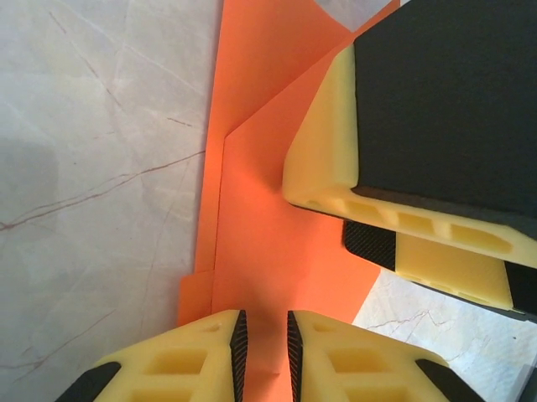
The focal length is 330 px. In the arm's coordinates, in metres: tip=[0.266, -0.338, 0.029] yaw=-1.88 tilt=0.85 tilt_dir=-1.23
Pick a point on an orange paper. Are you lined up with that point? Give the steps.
Orange paper: pixel (271, 257)
Spot straight below the gripper: (242, 317)
Gap right in the picture ≈ 0.011 m
Gap up in the picture ≈ 0.017 m
Picture right, in the arm's axes = (cos(yaw), sin(yaw)) = (cos(-1.88), sin(-1.88)) = (-0.304, -0.953)
Picture up, in the arm's axes = (-sin(yaw), cos(yaw)) = (0.953, -0.304)
Move = gap right × picture right + gap up × picture up = 0.011 × (-0.304, -0.953) + 0.017 × (0.953, -0.304) = (0.013, -0.016) m
Target = tip + move = (0.266, -0.338) + (0.013, -0.016) = (0.279, -0.354) m
Distance to move = √(0.013² + (-0.016)²) = 0.021 m
Lined up (within 0.02 m)? 0.021 ≥ 0.02, so no
